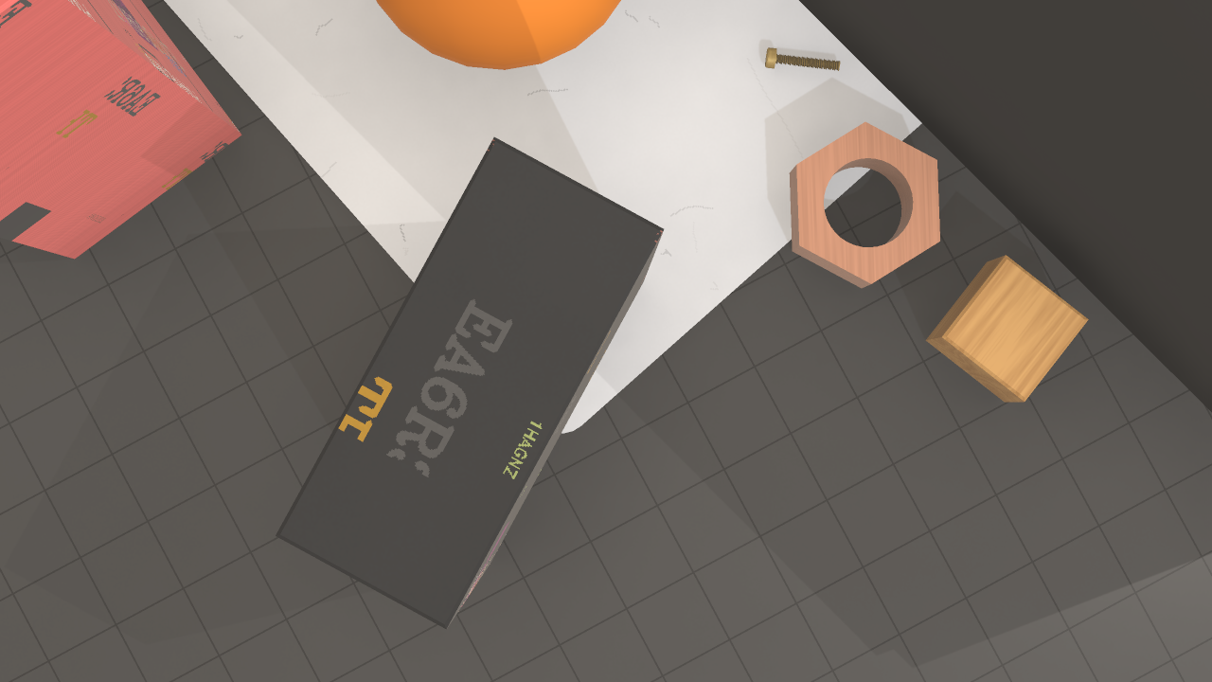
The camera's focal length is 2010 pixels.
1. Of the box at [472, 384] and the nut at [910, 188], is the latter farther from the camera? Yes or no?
yes
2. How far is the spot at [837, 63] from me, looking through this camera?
56.7 cm
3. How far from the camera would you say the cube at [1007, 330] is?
54.1 cm
